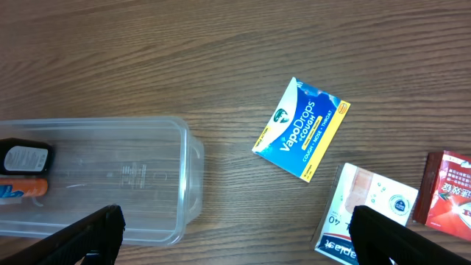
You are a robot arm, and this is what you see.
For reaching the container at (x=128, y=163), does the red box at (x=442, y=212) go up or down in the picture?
up

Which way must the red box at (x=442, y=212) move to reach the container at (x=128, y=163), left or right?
left

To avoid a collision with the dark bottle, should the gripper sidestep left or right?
right

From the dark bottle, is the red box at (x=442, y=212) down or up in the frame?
down

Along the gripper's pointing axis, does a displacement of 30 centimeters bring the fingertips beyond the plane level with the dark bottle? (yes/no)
yes

